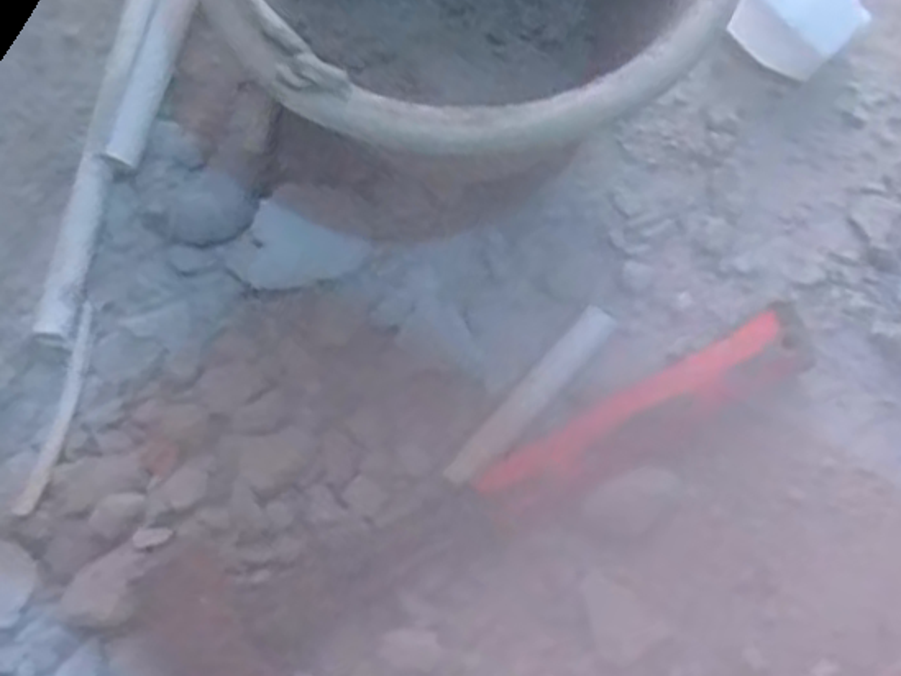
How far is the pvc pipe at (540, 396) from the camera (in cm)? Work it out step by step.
Endpoints: (606, 313), (452, 484)
Physical size ≈ 12.7 cm
Apparent size = √((606 − 452)² + (484 − 313)²) = 230 px
Focal length ≈ 1050 px
Distance from the camera = focal length × physical size ÷ apparent size = 1050 × 12.7 ÷ 230 = 58.0 cm
